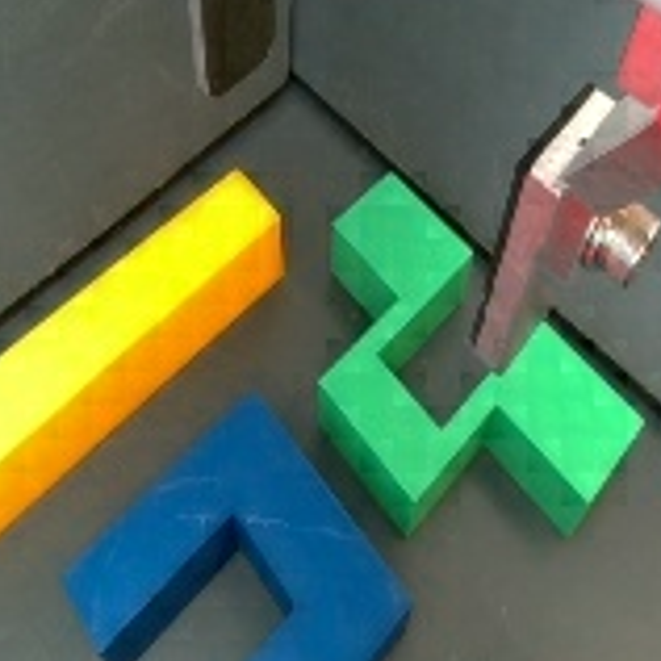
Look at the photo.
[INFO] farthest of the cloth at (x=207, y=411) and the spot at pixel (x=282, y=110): not in this picture
[INFO] lens-to-green notched block at (x=416, y=445) distance: 11.4 inches
[INFO] sensor-to-yellow bar at (x=85, y=378) distance: 11.5 inches
